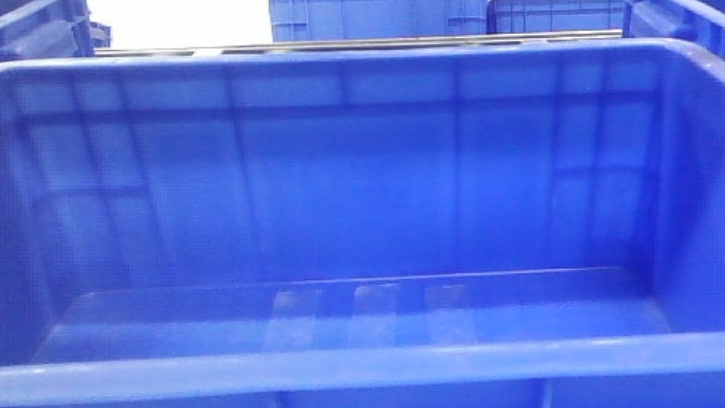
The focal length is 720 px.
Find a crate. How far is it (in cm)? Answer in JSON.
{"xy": [429, 3], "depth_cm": 122.1}
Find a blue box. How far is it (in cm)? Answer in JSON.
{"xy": [21, 18], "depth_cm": 54.2}
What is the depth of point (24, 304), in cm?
43.1
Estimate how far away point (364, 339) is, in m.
0.447
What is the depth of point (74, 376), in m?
0.166
